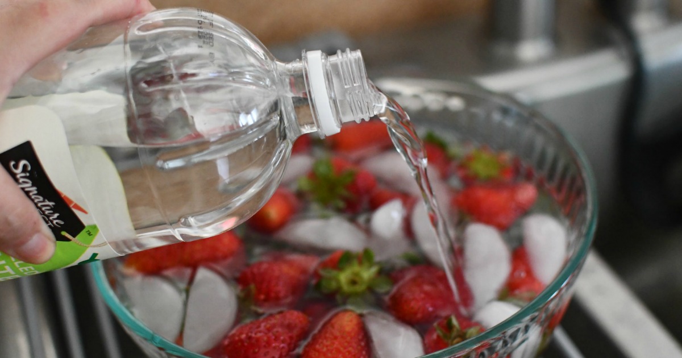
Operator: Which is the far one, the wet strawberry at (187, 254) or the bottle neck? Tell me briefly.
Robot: The wet strawberry, by depth.
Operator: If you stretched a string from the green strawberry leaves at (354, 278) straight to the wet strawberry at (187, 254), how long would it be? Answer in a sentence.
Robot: It comes to 3.0 inches.
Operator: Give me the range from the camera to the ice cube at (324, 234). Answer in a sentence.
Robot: Its depth is about 17.4 inches.
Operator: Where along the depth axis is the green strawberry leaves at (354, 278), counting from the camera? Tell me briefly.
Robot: Approximately 16.3 inches.
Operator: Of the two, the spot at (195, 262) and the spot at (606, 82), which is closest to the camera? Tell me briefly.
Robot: Should be the spot at (195, 262).
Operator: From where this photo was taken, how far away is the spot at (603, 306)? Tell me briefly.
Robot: 18.2 inches, roughly.
